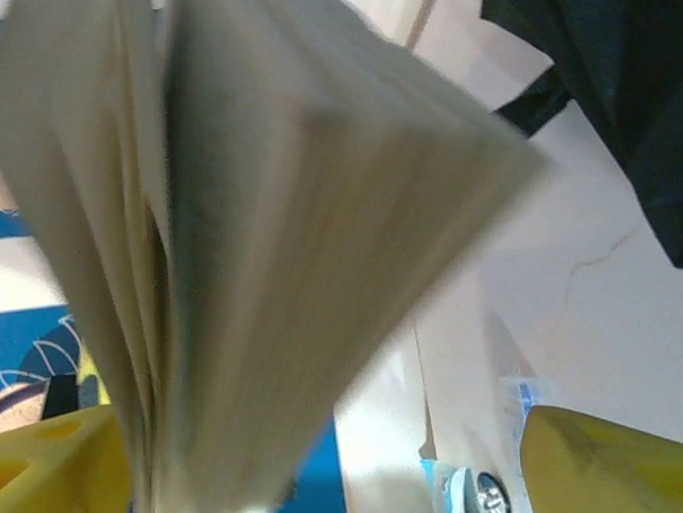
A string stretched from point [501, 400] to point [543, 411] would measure 410 millimetres.
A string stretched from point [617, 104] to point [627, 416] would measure 197 millimetres.
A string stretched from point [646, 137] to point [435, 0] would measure 402 millimetres.
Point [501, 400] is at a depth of 472 millimetres.
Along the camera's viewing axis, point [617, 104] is 186 millimetres out.
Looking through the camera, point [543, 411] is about 90 millimetres away.
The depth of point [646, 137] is 175 millimetres.
